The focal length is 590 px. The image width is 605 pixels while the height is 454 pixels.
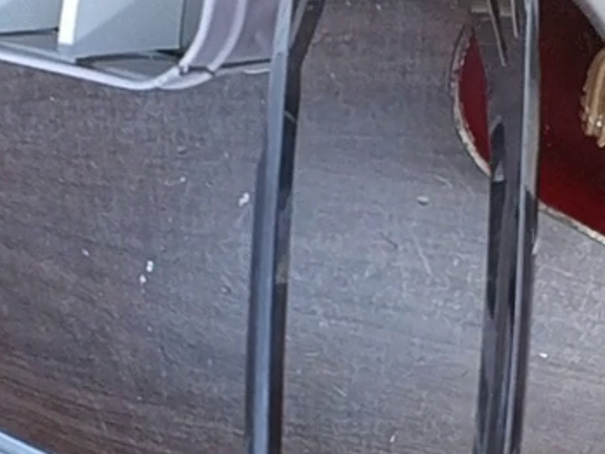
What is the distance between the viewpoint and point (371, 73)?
0.16m

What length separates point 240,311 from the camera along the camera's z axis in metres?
0.20

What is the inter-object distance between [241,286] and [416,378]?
6.7cm

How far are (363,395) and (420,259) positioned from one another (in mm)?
56

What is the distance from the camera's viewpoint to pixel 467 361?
177mm

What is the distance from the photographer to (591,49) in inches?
5.25

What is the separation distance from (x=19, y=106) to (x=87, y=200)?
0.05 meters

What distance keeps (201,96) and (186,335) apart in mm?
90

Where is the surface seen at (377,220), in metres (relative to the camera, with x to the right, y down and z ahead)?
(0.022, -0.002, 0.175)

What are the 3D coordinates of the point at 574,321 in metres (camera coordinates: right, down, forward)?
(0.081, 0.027, 0.160)

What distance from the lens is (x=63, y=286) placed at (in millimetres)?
237

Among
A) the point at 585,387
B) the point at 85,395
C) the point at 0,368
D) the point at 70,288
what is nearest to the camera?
the point at 585,387

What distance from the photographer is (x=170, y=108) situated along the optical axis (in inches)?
7.46

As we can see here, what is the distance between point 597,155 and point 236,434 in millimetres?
169

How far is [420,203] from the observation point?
0.17 m

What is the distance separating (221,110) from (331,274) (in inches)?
2.47

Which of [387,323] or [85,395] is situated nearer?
[387,323]

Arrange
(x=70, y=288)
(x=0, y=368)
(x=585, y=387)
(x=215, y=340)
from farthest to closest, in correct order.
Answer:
1. (x=0, y=368)
2. (x=70, y=288)
3. (x=215, y=340)
4. (x=585, y=387)

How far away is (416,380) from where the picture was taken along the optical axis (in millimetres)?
187

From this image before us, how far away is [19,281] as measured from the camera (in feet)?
0.81

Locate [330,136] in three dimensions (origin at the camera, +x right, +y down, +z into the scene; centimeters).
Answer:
(0.8, -2.7, 17.2)

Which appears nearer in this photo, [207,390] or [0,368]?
[207,390]

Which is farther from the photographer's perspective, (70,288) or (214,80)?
(70,288)
